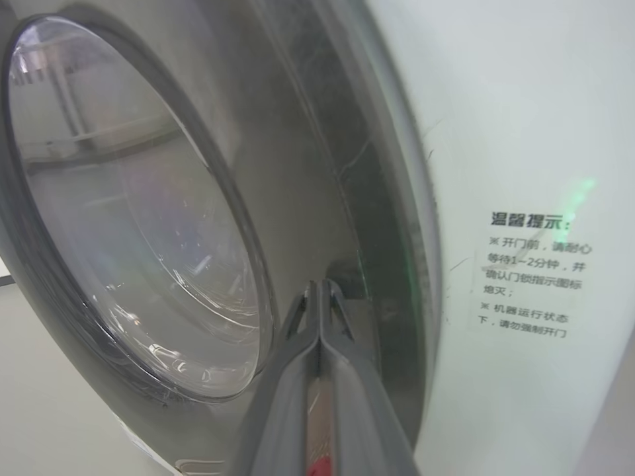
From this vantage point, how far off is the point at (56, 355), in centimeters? 94.9 cm
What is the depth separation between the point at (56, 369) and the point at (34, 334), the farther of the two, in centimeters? 17.4 cm
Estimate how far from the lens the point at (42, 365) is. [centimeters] 91.3 cm
